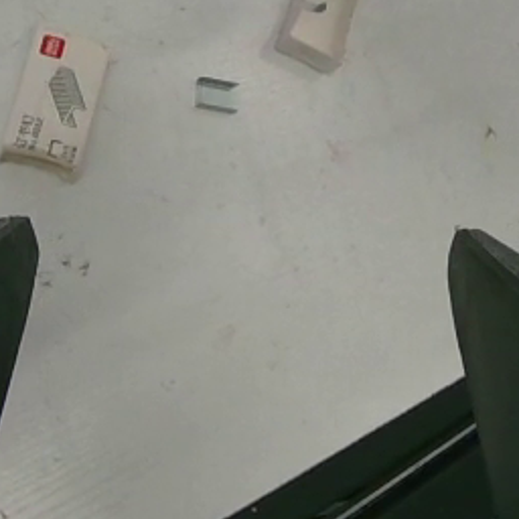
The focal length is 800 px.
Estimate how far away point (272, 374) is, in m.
0.341
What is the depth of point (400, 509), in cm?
35.9
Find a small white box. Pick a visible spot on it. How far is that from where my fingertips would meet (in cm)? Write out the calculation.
Where the fingertips would meet: at (238, 243), depth ≈ 14.9 cm
Small white box: at (63, 71), depth ≈ 30.5 cm
Forward = object depth - fingertip depth = 30.5 - 14.9 = 15.6 cm
Right of the fingertips ≈ -7.2 cm
Down from the fingertips ≈ -4.7 cm
Straight-line distance = √(forward² + right² + down²) = √(15.6² + (-7.2)² + (-4.7)²) = 17.8 cm
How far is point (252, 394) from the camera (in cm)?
33.5
